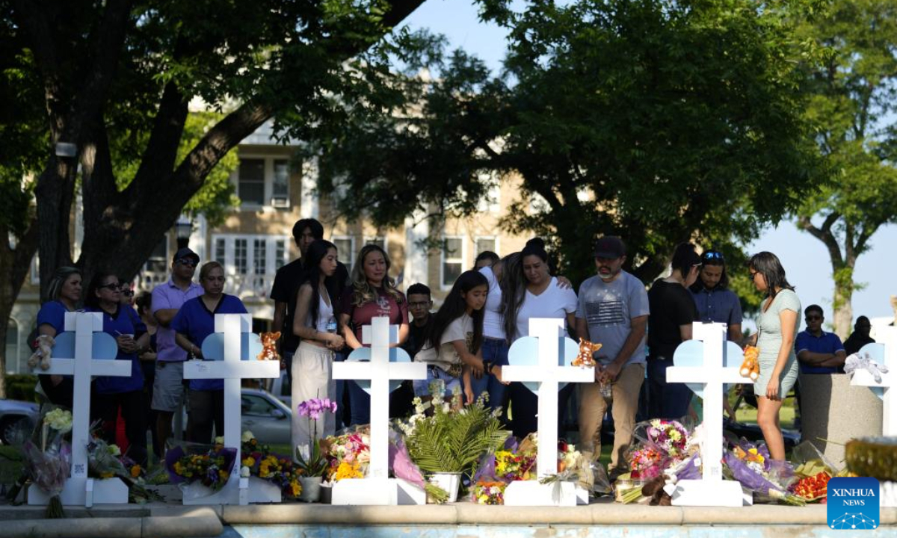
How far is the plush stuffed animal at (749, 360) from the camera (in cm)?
957.0
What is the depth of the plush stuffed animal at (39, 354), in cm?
925.0
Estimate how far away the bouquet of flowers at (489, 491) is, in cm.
921.1
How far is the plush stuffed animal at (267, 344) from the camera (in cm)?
938.3
